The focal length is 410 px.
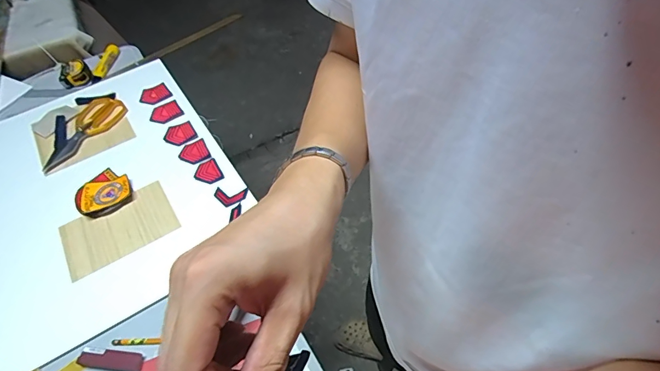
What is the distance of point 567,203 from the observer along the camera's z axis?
0.719ft

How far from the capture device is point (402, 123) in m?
0.298

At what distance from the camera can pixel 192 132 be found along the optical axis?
0.906 meters

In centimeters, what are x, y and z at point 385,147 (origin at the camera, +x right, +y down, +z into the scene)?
(4.4, -3.0, 32.5)

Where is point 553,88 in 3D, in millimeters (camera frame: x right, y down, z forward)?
(103, -45, 190)

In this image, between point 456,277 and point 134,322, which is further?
point 134,322

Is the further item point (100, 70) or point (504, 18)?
point (100, 70)

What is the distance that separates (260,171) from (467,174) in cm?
150.9

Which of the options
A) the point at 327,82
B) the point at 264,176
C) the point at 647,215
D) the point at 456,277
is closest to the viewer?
the point at 647,215

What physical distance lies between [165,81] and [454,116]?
3.088ft

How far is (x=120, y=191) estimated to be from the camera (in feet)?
2.636

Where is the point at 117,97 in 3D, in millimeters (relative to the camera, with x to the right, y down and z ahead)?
(-512, -213, 995)

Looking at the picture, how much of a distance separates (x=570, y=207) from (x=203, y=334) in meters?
0.195

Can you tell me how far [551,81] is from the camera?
18.9 centimetres

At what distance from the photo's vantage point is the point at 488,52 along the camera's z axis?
0.692ft

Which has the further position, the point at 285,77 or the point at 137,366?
the point at 285,77

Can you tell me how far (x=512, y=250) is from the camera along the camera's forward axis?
261 millimetres

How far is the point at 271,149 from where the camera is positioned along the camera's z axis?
1.813 m

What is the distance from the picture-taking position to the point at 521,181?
0.228 m

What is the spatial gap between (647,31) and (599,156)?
0.194 feet

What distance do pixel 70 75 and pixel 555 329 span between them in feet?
3.856

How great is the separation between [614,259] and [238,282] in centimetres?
19.3

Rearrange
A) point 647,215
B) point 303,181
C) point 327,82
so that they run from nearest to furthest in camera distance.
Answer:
1. point 647,215
2. point 303,181
3. point 327,82
